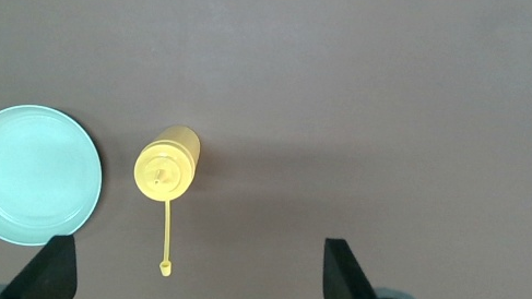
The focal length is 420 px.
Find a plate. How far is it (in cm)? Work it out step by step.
Location: (31, 175)
Opposite edges: (30, 105), (30, 244)
Apparent size = 244 - 105 = 139 px
Real size ≈ 19.7 cm
Distance = focal length × real size / apparent size = 420 × 19.7 / 139 = 59.5 cm
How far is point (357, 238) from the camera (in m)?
0.613
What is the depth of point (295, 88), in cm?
60.5
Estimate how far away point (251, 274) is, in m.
0.615
